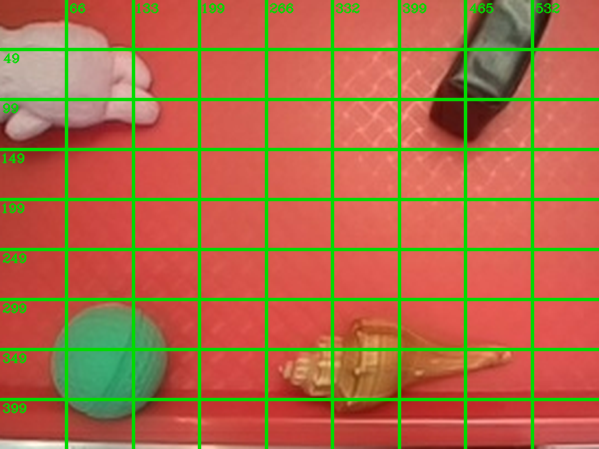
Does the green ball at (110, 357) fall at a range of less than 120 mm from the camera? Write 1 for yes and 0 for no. 0
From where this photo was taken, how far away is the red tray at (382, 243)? about 282 mm
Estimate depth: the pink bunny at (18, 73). about 265 mm
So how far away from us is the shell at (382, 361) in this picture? about 253 mm
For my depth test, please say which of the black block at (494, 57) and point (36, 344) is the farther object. point (36, 344)
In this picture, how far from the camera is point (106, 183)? about 296 mm
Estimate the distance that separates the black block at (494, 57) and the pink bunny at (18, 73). about 167 mm
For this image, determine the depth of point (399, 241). about 281 mm
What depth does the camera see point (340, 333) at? about 281 mm
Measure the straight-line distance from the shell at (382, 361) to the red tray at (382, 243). about 50 mm
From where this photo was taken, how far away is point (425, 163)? about 283 mm
